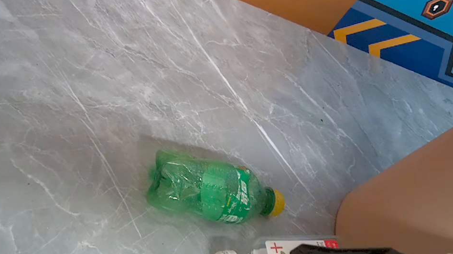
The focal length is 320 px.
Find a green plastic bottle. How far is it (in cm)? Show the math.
Position in the image: (213, 189)
Endpoints: (210, 219), (223, 162)
Apparent size = √((223 - 210)² + (219 - 162)²) = 58 px
Physical size ≈ 5.7 cm
Distance from the camera = focal length × physical size / apparent size = 320 × 5.7 / 58 = 31.4 cm
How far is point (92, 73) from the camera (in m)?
0.39
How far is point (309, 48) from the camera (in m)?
0.57
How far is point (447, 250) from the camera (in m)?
0.28
